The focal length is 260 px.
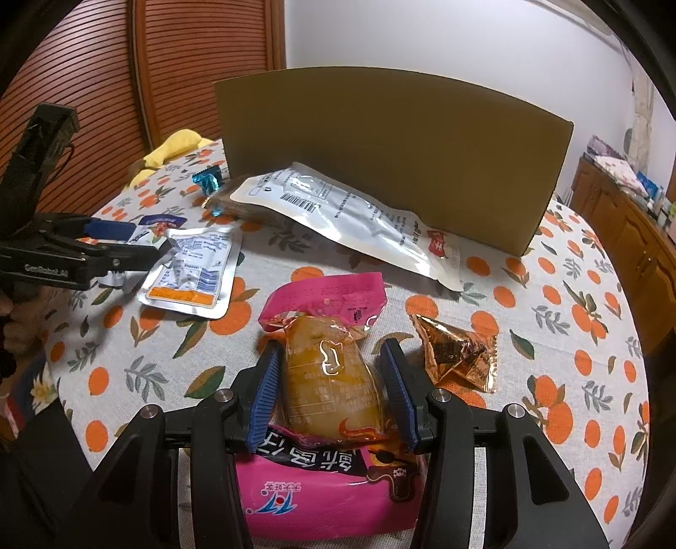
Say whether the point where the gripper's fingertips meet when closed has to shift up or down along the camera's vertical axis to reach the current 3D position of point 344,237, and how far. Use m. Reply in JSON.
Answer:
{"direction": "up", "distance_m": 0.063}

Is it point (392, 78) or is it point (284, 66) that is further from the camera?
point (284, 66)

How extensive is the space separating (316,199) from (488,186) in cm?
12.6

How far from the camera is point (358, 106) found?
0.155 meters

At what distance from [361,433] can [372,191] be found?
17.9 centimetres

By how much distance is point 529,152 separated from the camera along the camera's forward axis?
0.394ft

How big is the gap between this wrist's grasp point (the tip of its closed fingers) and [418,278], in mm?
75

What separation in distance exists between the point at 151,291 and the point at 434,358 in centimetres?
17.0

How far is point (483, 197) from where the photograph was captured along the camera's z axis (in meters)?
0.161

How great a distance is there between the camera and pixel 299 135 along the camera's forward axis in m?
0.192

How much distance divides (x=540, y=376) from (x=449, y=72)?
2077 millimetres

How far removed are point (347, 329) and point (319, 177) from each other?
13.6 centimetres

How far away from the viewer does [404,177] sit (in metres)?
0.182

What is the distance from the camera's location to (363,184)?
0.202 m

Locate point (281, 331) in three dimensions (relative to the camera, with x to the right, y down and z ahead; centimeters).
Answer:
(-2.1, 2.2, 10.9)

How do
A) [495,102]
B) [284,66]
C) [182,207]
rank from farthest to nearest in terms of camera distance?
1. [284,66]
2. [182,207]
3. [495,102]

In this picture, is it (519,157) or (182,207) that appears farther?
(182,207)

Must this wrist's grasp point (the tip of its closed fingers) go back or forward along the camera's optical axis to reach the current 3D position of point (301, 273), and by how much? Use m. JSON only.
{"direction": "forward", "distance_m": 0.038}

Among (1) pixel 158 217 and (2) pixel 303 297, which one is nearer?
(2) pixel 303 297

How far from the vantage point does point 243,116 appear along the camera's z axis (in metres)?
0.197

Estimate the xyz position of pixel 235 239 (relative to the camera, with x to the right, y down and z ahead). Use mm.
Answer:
(-74, -31, 190)

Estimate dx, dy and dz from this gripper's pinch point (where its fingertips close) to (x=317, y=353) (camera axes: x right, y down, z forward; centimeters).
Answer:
(-0.6, -1.0, -3.7)

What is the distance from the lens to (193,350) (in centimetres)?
12.6

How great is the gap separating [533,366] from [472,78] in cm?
206.8

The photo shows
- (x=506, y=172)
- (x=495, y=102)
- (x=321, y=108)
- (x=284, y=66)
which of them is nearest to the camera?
(x=495, y=102)

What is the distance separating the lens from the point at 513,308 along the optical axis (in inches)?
5.61

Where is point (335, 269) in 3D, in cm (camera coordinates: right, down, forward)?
(0.3, -0.7, 17.0)
